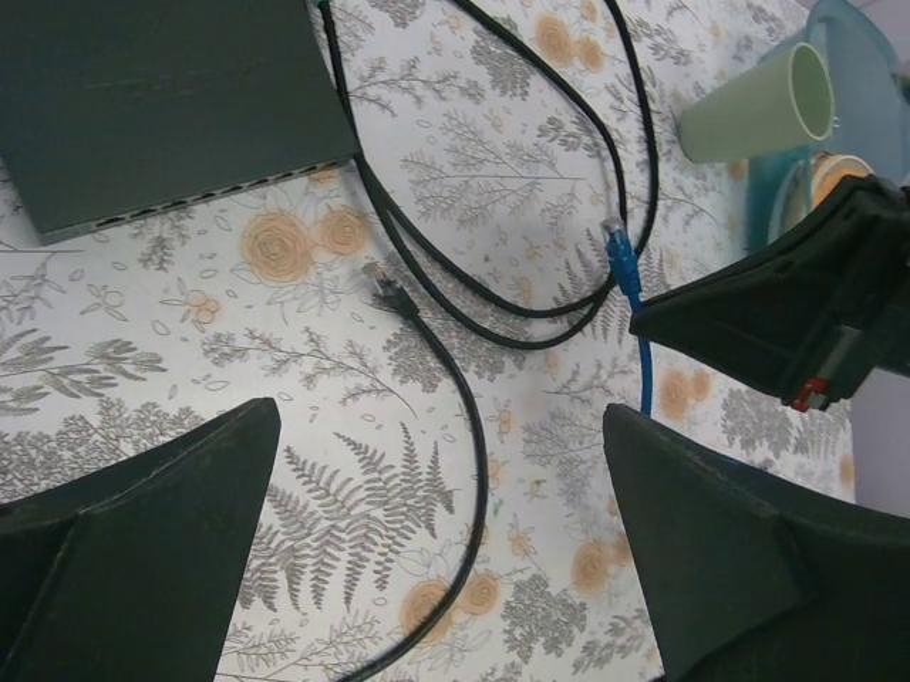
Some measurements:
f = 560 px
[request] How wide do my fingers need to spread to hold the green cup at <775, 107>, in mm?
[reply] 69 millimetres
